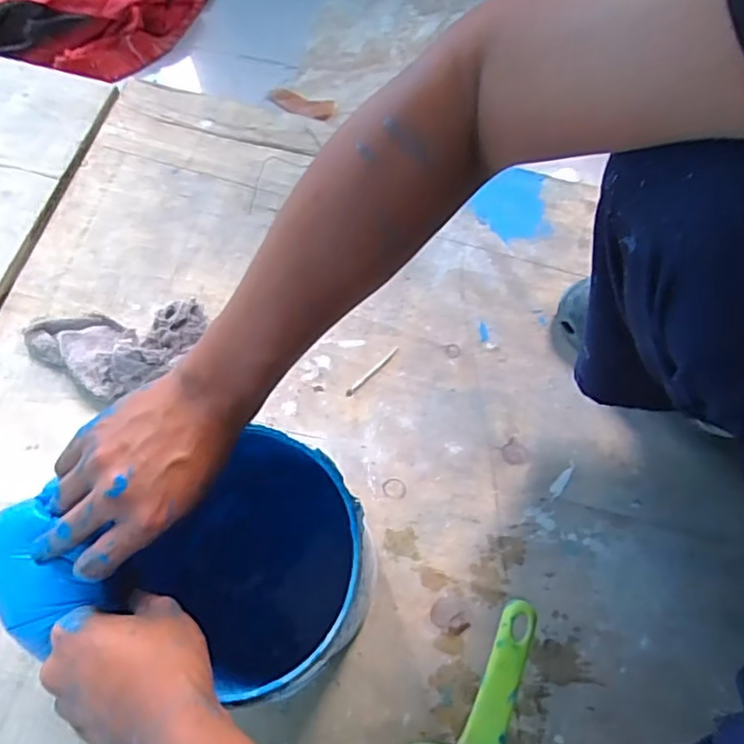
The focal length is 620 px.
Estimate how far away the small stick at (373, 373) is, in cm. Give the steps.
Opposite edges: (346, 396), (398, 349)
Physical size ≈ 7.6 cm
Size in the image = sqrt((398 - 346)^2 + (396 - 349)^2) = 70 px
Depth = focal length * physical size / size in the image = 620 * 7.6 / 70 = 67.3 cm
